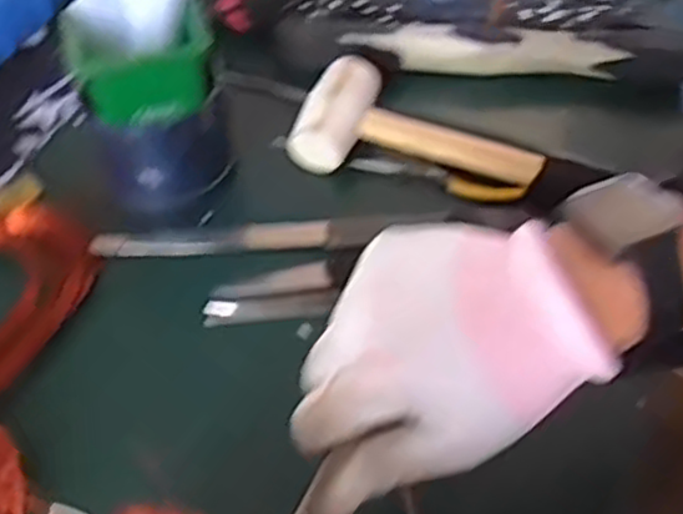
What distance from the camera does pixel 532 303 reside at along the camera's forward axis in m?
0.308

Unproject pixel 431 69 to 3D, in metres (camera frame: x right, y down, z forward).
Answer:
(0.072, -0.150, 0.665)

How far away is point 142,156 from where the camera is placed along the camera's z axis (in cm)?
58.9

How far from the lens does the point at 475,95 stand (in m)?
0.670

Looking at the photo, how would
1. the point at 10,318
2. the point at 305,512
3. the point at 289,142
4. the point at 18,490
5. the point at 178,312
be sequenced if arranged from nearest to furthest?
the point at 305,512, the point at 18,490, the point at 10,318, the point at 289,142, the point at 178,312

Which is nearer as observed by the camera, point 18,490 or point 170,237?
point 18,490

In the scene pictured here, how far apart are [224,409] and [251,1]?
34.6cm

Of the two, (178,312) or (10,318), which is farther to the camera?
(178,312)

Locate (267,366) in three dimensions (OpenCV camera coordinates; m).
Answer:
(-0.061, 0.090, 0.688)

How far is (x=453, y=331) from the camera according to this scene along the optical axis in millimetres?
309

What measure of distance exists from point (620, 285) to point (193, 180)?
1.175 ft

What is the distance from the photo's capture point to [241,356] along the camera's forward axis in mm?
687

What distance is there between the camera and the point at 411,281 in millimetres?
326

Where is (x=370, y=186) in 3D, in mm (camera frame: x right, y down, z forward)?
(21, -51, 606)

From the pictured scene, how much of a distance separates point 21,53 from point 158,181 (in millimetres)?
254

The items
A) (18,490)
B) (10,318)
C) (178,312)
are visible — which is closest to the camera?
(18,490)

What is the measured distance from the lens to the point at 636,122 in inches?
25.66

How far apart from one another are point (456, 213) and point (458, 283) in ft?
0.908

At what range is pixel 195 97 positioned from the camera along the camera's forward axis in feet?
1.761

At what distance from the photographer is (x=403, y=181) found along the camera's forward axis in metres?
0.599

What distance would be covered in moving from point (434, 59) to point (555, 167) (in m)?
0.139

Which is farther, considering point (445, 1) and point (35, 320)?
point (445, 1)

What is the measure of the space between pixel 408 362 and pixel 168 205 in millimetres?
321
